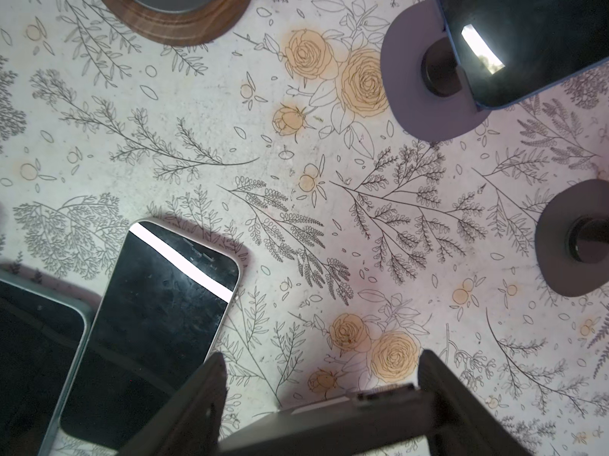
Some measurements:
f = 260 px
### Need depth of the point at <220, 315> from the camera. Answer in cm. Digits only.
16.8

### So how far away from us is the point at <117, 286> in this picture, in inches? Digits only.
6.5

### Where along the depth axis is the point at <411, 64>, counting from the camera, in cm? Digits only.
16.0

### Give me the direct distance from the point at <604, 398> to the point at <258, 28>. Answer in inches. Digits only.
15.1

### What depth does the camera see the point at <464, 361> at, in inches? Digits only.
7.6

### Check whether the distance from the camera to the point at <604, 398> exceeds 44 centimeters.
Nope.

